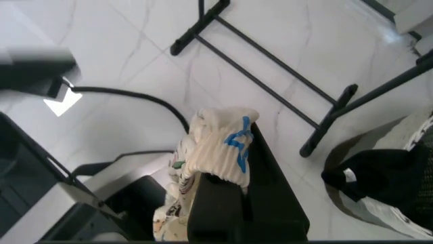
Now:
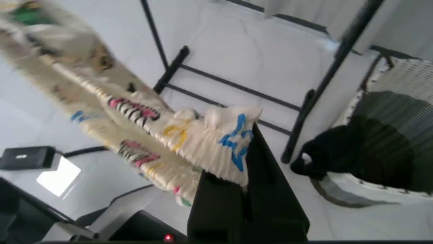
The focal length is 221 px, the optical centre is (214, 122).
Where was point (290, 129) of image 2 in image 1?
[318, 122]
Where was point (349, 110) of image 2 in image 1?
[417, 134]
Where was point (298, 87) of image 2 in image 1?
[341, 78]
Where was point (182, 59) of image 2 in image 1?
[220, 10]
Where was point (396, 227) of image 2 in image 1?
out of view
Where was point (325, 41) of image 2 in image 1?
[387, 30]
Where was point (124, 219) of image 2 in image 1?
[129, 180]
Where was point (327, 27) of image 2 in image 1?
[395, 14]
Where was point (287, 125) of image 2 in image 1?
[315, 117]
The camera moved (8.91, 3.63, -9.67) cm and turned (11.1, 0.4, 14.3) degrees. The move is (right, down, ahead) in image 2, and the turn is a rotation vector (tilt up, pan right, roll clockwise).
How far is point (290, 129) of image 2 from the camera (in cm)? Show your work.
Match in image 1: (318, 122)
Lens distortion: small
Without the rotation = (318, 122) rotated by (-11.1, -0.4, -14.3) degrees = (319, 139)
Shift in x = 319 − 290 = 29 px
Pixels from centre = 319 − 214 = 105 px
Depth = (focal length × move right − pixels from centre × move ahead) / shift = (221 × 8.91 − 105 × (-9.67)) / 29 = (1969.11 − (-1015.35)) / 29 = 2984.46 / 29 = 102.9 cm
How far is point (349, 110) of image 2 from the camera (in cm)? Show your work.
Match in image 1: (417, 134)
Lens distortion: too large to triangulate
Estimated depth ≈ 56.4 cm
